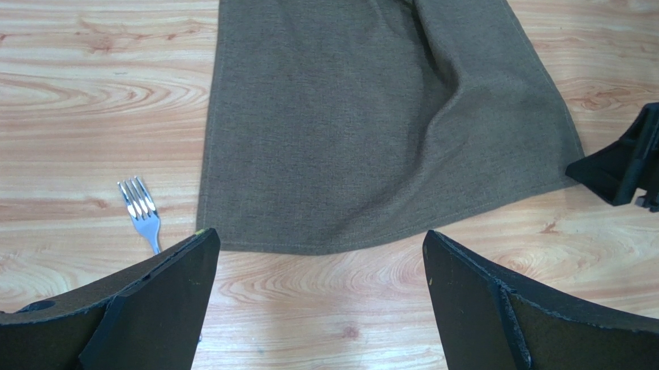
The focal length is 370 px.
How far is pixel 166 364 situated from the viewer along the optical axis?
9.9cm

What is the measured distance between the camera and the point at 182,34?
0.398m

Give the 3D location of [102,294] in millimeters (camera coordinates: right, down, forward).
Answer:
(-51, 25, 80)

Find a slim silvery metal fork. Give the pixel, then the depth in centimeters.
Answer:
[143, 210], 34.9 centimeters

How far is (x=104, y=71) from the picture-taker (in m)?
0.373

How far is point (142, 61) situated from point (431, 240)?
0.370 meters

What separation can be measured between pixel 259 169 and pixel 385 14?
0.249 m

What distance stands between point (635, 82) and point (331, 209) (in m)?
0.461

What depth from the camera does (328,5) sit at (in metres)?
0.440

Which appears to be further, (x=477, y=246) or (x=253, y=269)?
(x=477, y=246)

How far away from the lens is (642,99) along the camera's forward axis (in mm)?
501

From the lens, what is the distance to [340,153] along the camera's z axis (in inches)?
15.78

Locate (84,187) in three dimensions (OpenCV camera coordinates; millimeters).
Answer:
(-235, 2, 344)

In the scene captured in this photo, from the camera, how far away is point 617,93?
0.495m

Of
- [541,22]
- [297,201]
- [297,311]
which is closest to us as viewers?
[297,311]

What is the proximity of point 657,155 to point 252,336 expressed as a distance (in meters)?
0.409

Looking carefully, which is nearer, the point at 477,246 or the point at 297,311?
the point at 297,311

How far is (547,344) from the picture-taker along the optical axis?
0.221 ft
